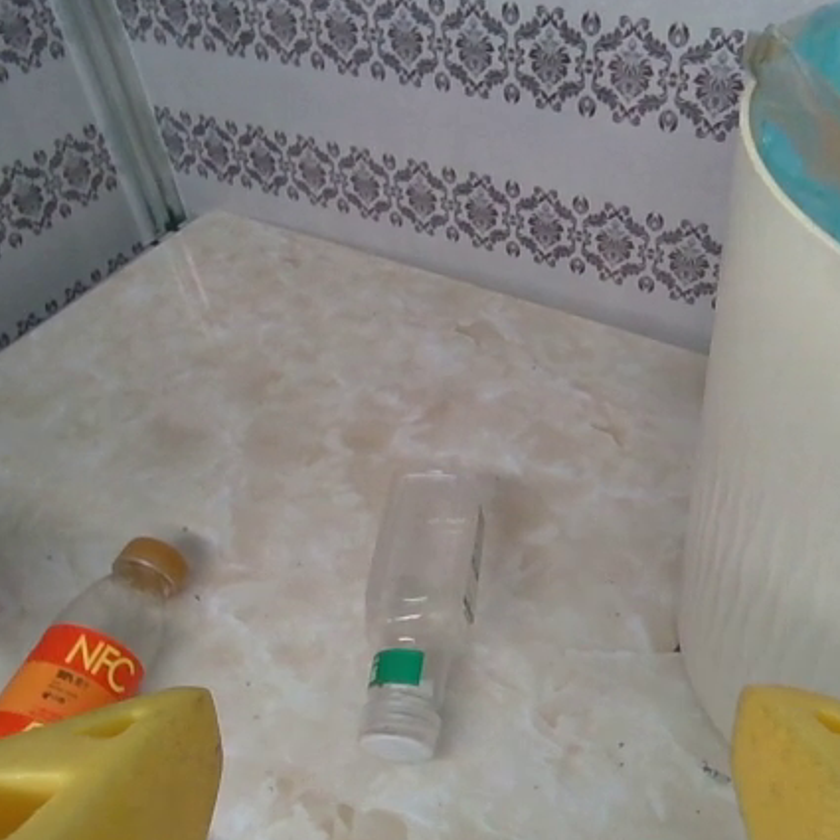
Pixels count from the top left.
Distance of the bin at 827,463 from the gripper fingertips? Answer in a sentence.
=> Measured from the fingertips, the bin at 827,463 is 7.1 inches away.
